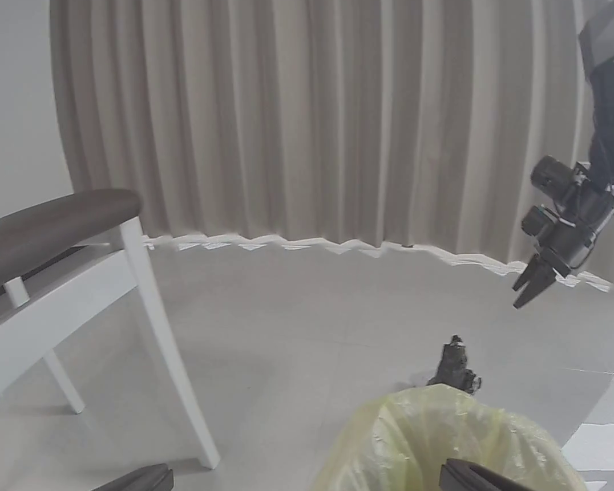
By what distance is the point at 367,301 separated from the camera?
0.97 meters

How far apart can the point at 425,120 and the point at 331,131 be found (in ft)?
1.21

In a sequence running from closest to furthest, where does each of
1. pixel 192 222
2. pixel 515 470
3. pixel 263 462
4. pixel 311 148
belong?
1. pixel 515 470
2. pixel 263 462
3. pixel 311 148
4. pixel 192 222

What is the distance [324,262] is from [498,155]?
839mm

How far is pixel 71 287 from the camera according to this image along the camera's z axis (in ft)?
0.67

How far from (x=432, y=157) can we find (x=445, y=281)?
0.51 m

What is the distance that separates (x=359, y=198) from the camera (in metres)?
1.30

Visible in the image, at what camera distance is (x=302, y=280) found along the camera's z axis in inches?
44.38

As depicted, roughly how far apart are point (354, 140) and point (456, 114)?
412 millimetres

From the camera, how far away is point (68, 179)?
151.3 cm

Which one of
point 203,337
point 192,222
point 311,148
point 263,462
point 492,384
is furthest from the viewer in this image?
point 192,222

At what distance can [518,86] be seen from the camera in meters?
0.92

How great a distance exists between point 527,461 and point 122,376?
819 millimetres

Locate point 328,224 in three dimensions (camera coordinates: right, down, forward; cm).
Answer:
(9.9, -9.5, 136.4)

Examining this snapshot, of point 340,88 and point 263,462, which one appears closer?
point 263,462

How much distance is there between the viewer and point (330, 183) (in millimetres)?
1289

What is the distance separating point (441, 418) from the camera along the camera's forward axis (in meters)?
0.24

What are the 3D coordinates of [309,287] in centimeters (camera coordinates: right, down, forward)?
(1.0, 15.0, 106.7)

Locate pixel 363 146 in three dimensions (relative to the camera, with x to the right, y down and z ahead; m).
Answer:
(0.227, -0.409, 1.214)

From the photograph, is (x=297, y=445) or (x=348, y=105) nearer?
(x=297, y=445)

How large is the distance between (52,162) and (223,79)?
1128 mm

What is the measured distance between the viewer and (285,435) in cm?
47.6

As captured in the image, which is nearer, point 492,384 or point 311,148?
point 492,384
